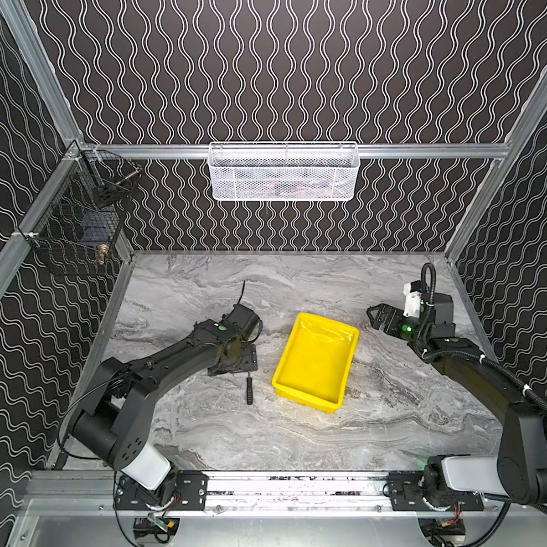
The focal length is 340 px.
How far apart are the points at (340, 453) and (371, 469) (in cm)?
7.6
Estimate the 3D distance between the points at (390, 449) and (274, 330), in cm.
43.6
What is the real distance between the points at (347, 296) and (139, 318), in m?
0.67
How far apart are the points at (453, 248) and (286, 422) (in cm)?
85.7
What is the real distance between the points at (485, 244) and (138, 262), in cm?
115.8
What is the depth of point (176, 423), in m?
0.86
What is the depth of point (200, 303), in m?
1.09
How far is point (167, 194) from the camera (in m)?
1.09
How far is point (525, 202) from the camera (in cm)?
90.1
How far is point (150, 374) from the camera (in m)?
0.49
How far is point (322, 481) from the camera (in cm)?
78.5
